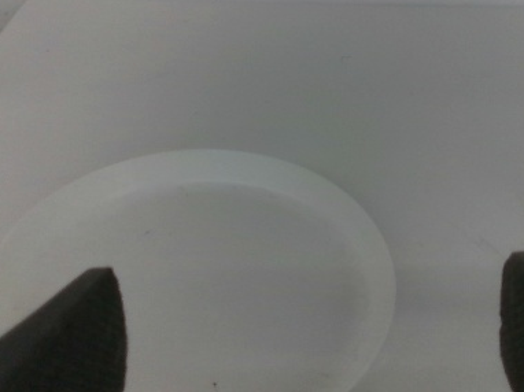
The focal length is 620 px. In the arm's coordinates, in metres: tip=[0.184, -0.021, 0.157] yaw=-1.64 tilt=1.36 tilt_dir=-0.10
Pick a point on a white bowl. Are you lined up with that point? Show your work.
White bowl: pixel (188, 262)
Spot straight below the gripper: below the image
Error right in the image ≈ -0.046 m
Error up in the image ≈ 0.161 m
Image right, in the arm's axes = (cos(yaw), sin(yaw)) = (cos(-1.64), sin(-1.64)) = (-0.069, -0.998)
Image up, in the arm's axes = (-sin(yaw), cos(yaw)) = (0.998, -0.069)
Move = error right × image right + error up × image up = -0.046 × (-0.069, -0.998) + 0.161 × (0.998, -0.069) = (0.164, 0.035) m
New position = tip + move = (0.184, -0.021) + (0.164, 0.035) = (0.348, 0.014) m
Length of the move = √(0.164² + 0.035²) = 0.168 m
Lined up (within 0.02 m)? 0.168 ≥ 0.02, so no
